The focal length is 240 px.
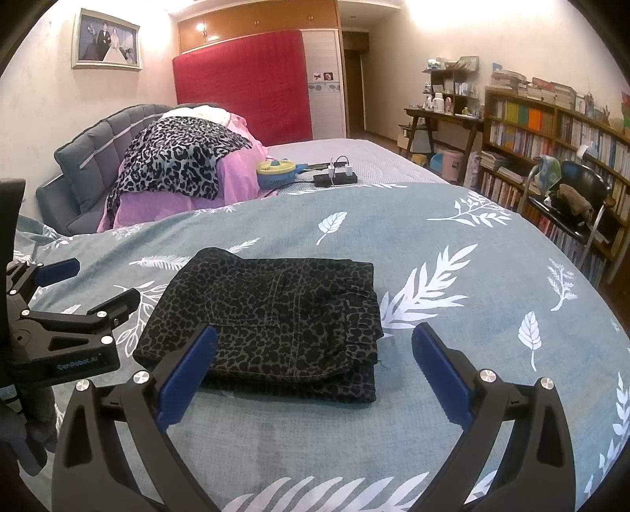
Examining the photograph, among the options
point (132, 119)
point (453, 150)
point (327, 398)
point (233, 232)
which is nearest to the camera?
point (327, 398)

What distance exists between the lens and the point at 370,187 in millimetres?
557

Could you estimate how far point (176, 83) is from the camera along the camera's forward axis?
2285 mm

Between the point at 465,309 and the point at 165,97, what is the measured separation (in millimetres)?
3460

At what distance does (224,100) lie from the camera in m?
2.539

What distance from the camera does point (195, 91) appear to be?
2400 mm

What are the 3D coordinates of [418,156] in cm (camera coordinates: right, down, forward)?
(138.3, -130.9, 275.4)

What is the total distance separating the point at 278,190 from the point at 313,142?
1.337 meters

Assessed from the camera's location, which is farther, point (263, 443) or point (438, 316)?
point (438, 316)

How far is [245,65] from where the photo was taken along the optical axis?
2.299m

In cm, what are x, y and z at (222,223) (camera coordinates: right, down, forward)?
(-19.7, -7.4, 50.1)

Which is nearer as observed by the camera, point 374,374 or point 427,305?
point 374,374

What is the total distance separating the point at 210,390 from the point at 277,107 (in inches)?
127.70

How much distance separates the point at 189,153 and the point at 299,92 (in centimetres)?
254.7

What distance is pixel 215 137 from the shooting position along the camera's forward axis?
90.4 cm

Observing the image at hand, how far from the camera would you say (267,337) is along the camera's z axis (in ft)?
0.859

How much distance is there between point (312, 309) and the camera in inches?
10.91

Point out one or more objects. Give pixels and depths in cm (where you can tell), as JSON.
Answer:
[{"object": "black power strip", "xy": [335, 178], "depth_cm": 114.9}, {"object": "pink blanket", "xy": [236, 173], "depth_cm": 85.8}, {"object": "leopard cloth", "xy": [177, 158], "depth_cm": 76.5}, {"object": "black chair", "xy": [584, 179]}, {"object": "grey headboard", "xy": [83, 158]}]
